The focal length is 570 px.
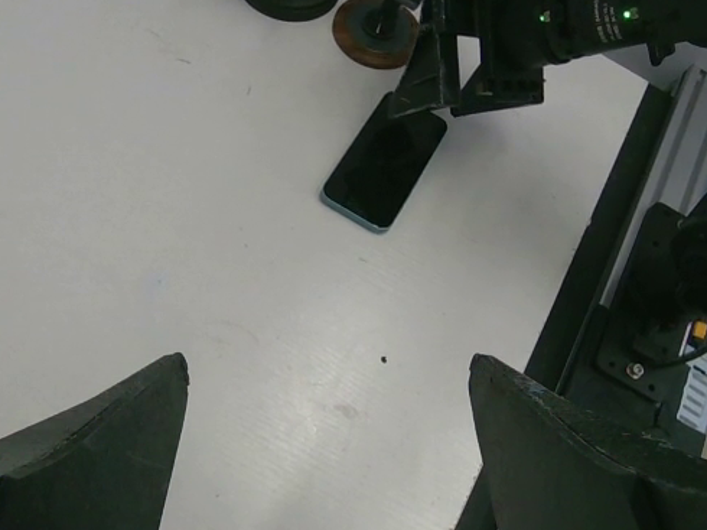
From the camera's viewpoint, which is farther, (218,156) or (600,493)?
(218,156)

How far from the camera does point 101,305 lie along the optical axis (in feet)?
1.43

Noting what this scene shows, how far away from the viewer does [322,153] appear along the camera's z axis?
53.1 cm

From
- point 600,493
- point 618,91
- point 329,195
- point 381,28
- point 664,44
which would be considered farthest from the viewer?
point 618,91

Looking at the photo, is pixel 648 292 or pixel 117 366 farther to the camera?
pixel 648 292

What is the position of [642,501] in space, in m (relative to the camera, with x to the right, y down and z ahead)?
(0.034, 0.028, 0.066)

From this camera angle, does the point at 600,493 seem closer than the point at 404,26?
Yes

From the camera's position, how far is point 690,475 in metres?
0.07

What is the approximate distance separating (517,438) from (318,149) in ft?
1.47

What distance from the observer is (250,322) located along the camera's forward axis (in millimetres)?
455

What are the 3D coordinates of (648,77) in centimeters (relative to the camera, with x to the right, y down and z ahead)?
(35.3, -22.4, 70.1)

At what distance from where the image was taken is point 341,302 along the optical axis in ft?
1.57

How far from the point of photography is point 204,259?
46.8cm

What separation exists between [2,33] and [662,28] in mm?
534

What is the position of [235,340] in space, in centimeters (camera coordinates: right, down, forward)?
(-9.4, 6.0, 44.7)

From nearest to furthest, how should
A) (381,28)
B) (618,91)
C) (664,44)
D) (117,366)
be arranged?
(664,44)
(117,366)
(381,28)
(618,91)

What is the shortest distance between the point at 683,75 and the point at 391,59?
359 millimetres

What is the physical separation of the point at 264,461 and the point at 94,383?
5.54 inches

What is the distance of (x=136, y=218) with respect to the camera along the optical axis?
470 mm

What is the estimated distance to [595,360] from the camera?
494mm

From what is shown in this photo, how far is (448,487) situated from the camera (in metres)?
0.44

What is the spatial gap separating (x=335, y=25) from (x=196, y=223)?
0.847ft

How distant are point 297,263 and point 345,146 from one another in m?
0.13
